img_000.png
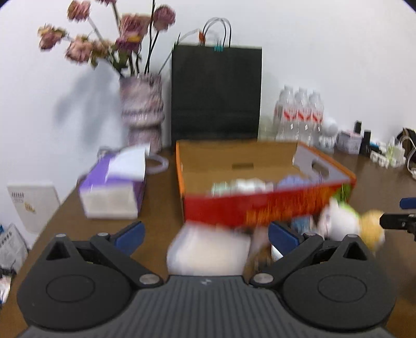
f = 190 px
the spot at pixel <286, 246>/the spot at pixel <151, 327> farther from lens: spot at pixel <286, 246>
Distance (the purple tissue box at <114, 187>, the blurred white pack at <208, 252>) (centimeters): 17.8
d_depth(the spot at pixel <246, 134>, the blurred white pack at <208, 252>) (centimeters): 36.1
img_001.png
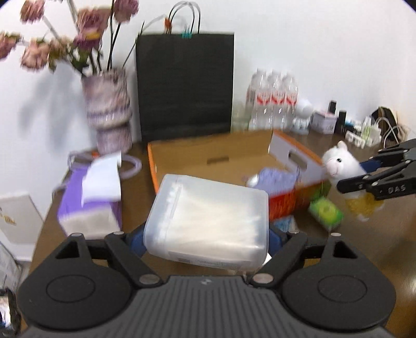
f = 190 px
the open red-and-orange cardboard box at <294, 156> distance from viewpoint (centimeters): 44.0
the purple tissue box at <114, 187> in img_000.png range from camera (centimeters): 27.9
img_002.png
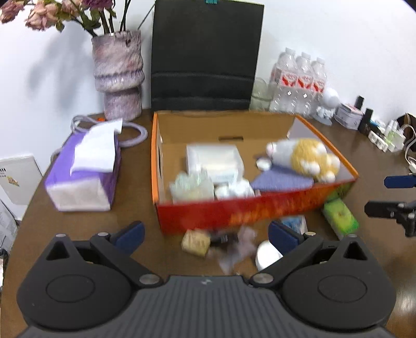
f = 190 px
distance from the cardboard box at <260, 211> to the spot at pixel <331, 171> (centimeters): 15.4
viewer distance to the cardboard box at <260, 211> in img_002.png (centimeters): 24.5
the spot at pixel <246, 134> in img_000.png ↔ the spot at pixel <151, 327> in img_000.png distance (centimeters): 56.6
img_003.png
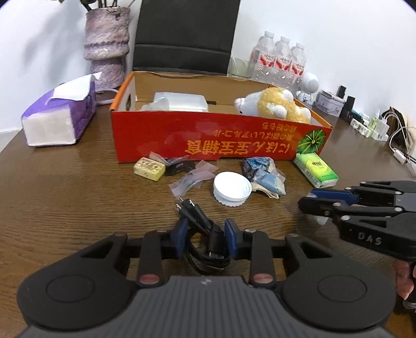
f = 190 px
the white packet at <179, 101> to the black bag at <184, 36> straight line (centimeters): 26.8
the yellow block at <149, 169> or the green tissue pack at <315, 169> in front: yellow block
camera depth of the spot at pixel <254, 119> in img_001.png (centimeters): 64.9
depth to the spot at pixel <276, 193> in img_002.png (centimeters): 22.3
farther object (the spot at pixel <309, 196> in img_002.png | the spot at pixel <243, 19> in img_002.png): spot at pixel <243, 19> in img_002.png
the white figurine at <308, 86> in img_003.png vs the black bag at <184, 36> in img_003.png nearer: black bag
